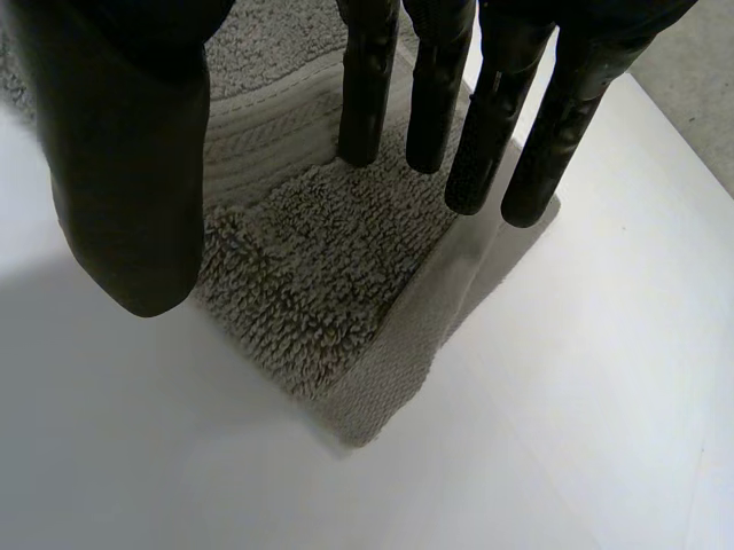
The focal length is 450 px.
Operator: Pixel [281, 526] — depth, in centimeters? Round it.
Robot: 12 centimeters
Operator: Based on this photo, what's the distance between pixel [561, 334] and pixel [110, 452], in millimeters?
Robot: 183 millimeters
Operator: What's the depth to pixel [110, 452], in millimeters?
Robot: 105 millimeters
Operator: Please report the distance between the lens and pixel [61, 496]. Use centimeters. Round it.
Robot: 10 centimeters
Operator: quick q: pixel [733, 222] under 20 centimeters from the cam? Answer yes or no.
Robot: no
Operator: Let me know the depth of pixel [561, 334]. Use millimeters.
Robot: 208 millimeters
